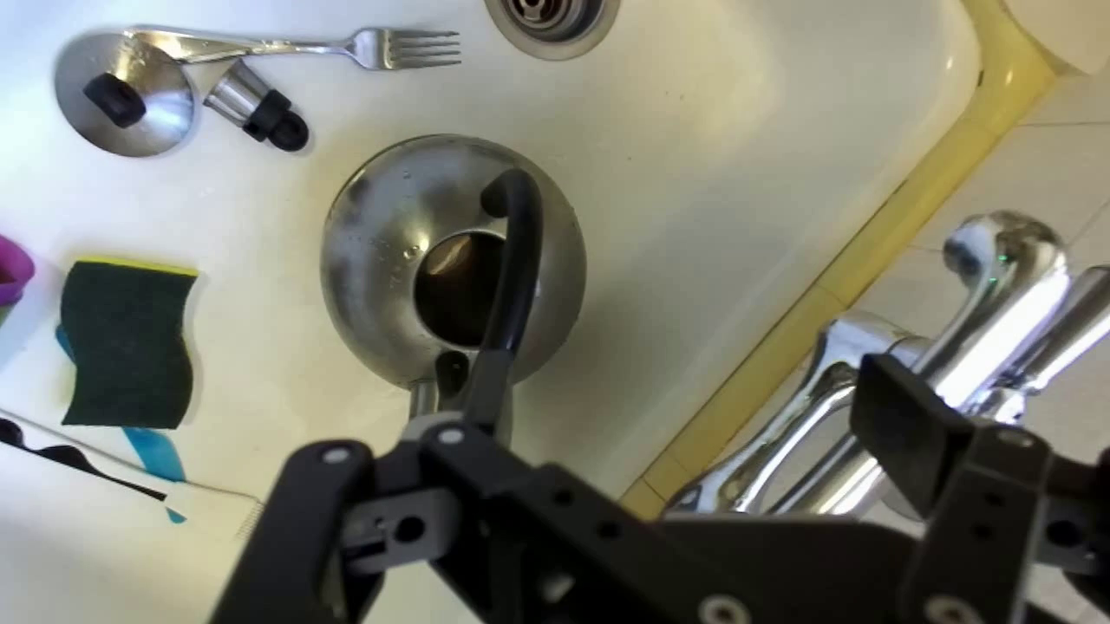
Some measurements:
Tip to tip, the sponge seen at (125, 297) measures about 0.11 m.
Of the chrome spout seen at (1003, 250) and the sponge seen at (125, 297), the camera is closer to the chrome spout.
